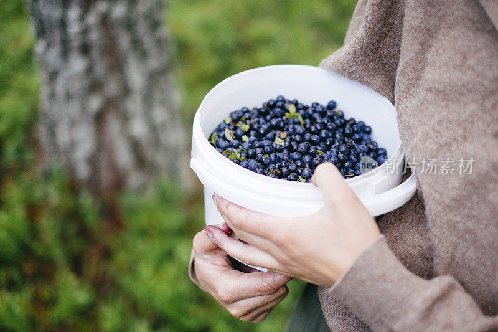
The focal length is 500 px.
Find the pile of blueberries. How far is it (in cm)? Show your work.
Position in the image: (294, 139)
Edges: (211, 134), (385, 150)
Span in the image = √((385 - 211)² + (150 - 134)²) = 175 px
True span ≈ 17.4 cm
Depth = focal length × true span / span in the image = 500 × 17.4 / 175 = 49.7 cm
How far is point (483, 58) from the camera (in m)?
0.369
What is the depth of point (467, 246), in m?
0.364
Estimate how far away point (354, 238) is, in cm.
36.6
